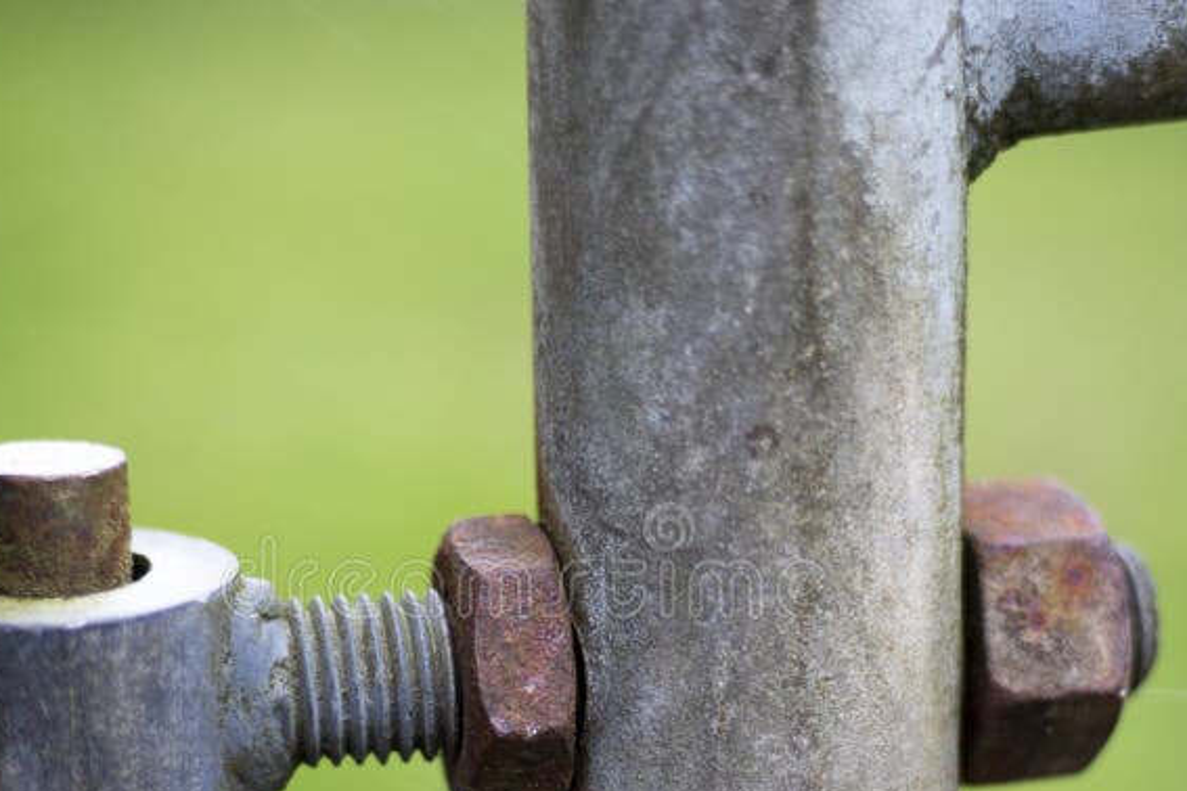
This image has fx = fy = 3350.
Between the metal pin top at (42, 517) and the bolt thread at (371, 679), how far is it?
0.042 metres
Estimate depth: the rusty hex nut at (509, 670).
0.375 metres
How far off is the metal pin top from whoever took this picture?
0.369 metres
